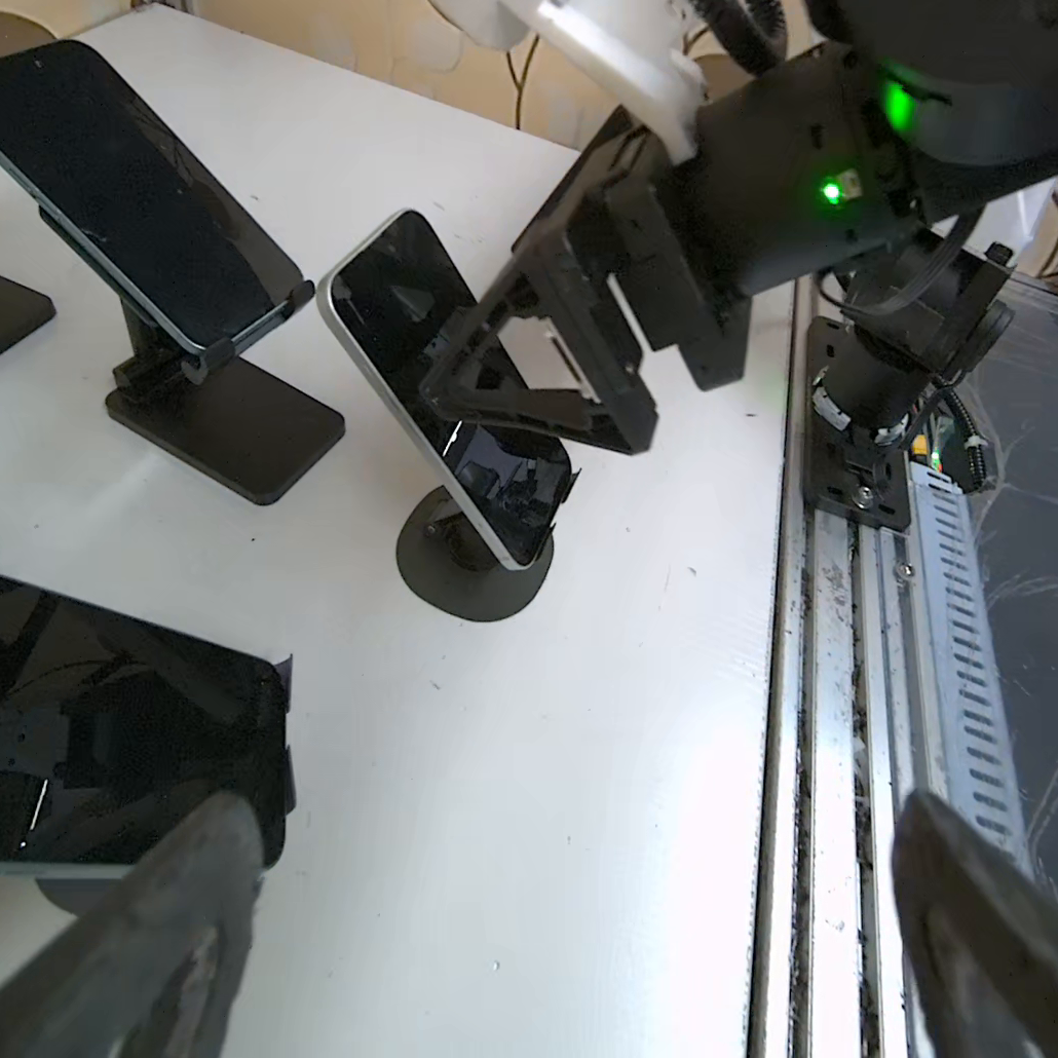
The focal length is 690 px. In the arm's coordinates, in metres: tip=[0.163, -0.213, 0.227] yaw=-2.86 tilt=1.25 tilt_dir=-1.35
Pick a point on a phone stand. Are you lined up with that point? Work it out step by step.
Phone stand: pixel (448, 567)
Going straight down, the gripper lands at: (471, 1047)
Gap right in the image ≈ -0.031 m
Gap up in the image ≈ 0.185 m
Image right, in the arm's axes = (cos(yaw), sin(yaw)) = (cos(-2.86), sin(-2.86)) = (-0.961, -0.278)
Image up, in the arm's axes = (-sin(yaw), cos(yaw)) = (0.278, -0.961)
Move = gap right · image right + gap up · image up = -0.031 · (-0.961, -0.278) + 0.185 · (0.278, -0.961) = (0.081, -0.169) m
New position = tip + move = (0.163, -0.213) + (0.081, -0.169) = (0.244, -0.382) m
Length of the move = √(0.081² + (-0.169)²) = 0.187 m
Lined up (within 0.02 m)? 0.187 ≥ 0.02, so no
